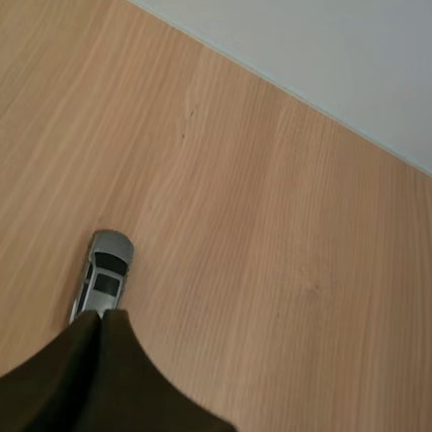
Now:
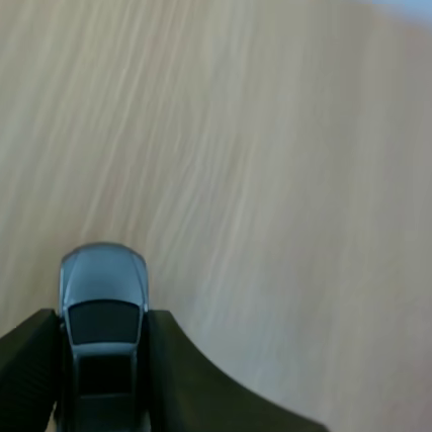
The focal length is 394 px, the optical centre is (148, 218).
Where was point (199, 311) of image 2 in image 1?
[171, 244]
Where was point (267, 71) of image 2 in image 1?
[217, 122]
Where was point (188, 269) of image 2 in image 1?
[166, 220]
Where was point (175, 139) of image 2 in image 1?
[164, 149]
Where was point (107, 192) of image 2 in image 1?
[124, 171]
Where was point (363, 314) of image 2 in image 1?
[262, 262]
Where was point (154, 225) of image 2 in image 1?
[149, 193]
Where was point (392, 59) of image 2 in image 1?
[287, 127]
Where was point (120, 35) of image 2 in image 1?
[138, 89]
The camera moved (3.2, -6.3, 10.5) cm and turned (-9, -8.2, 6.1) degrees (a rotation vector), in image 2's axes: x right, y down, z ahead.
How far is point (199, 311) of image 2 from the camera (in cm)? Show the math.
Same point in image 1: (171, 244)
Lens distortion: small
Without the rotation = (171, 244) rotated by (9, 8.2, -6.1) degrees = (228, 176)
Shift in y = 176 - 311 = -135 px
Pixels from centre = 176 - 218 = -42 px
Depth = (focal length * move down - pixels from centre * move ahead) / shift = (394 * (-6.3) - (-42) * 10.5) / (-135) = (-2482.2 - (-441)) / (-135) = -2041.2 / (-135) = 15.1 cm
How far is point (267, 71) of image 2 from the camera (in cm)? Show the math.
Same point in image 1: (217, 122)
Lens distortion: small
Without the rotation = (217, 122) rotated by (9, 8.2, -6.1) degrees = (267, 38)
Shift in y = 38 - 71 = -33 px
Pixels from centre = 38 - 218 = -180 px
Depth = (focal length * move down - pixels from centre * move ahead) / shift = (394 * (-6.3) - (-180) * 10.5) / (-33) = (-2482.2 - (-1890)) / (-33) = -592.2 / (-33) = 17.9 cm
